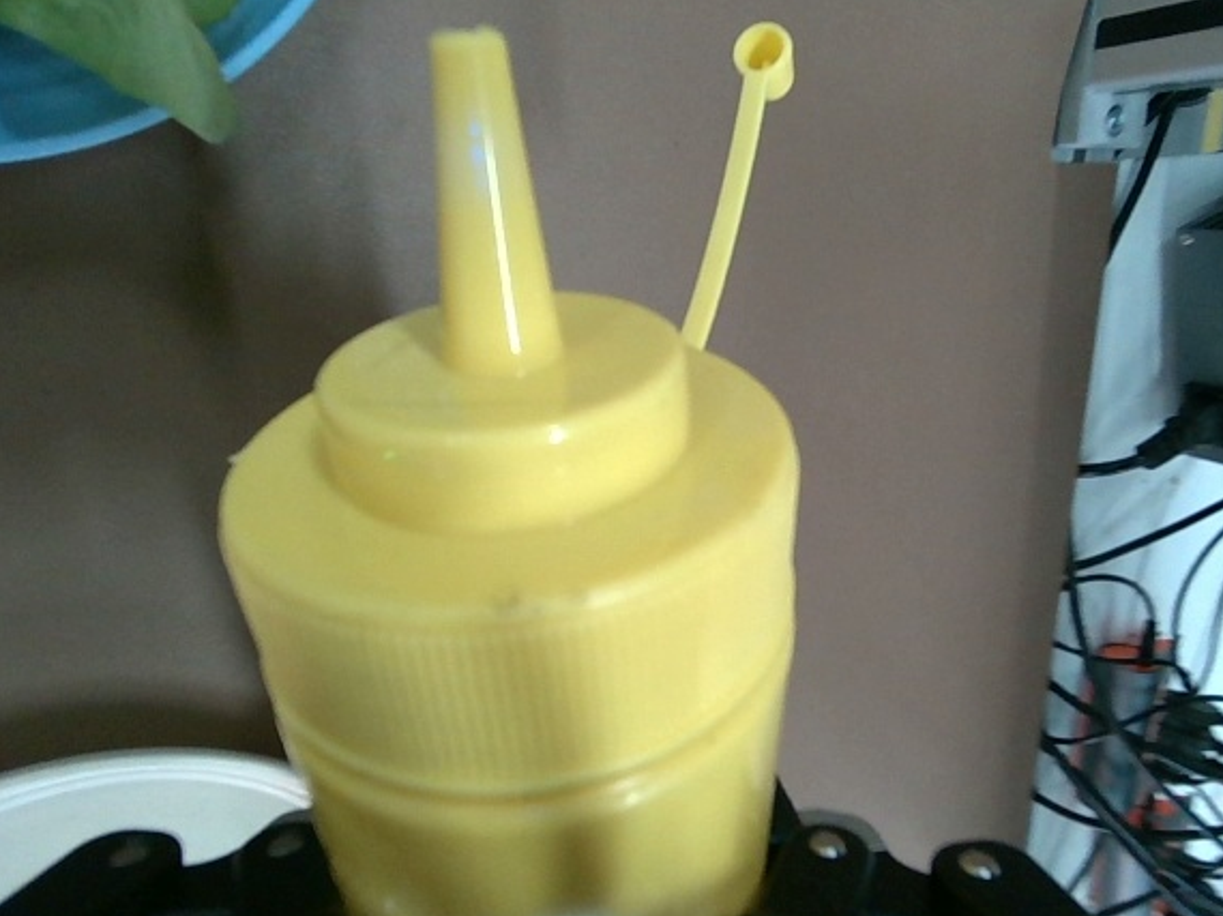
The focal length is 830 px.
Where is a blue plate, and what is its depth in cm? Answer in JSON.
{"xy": [31, 101], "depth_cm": 16.9}
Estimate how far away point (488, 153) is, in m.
0.071
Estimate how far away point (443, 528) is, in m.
0.068
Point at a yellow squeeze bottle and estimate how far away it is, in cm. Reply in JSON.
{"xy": [507, 545], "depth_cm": 6.7}
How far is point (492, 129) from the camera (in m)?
0.071
